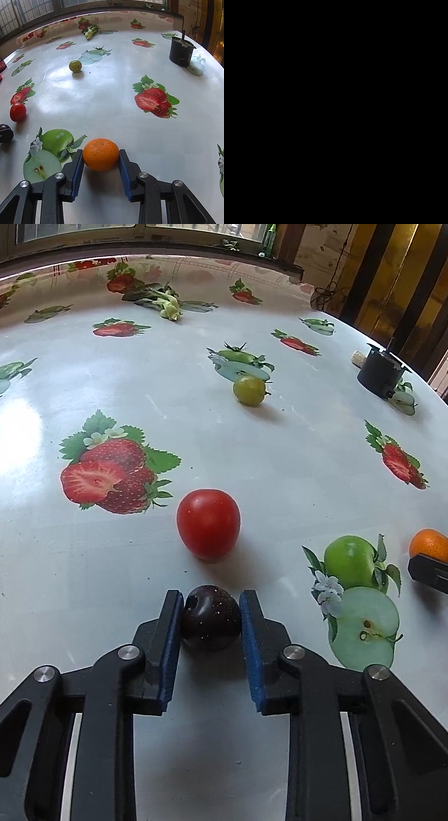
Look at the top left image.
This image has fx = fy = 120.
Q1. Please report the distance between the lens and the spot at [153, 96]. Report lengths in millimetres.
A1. 182 mm

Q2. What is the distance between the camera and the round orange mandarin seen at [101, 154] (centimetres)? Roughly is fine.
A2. 10 cm

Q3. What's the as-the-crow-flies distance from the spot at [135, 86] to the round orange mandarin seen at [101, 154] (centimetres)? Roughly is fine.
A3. 14 cm

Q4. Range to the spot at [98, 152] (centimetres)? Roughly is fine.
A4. 10 cm

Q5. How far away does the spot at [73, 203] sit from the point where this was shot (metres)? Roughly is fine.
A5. 0.09 m

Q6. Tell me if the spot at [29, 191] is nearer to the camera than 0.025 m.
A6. No

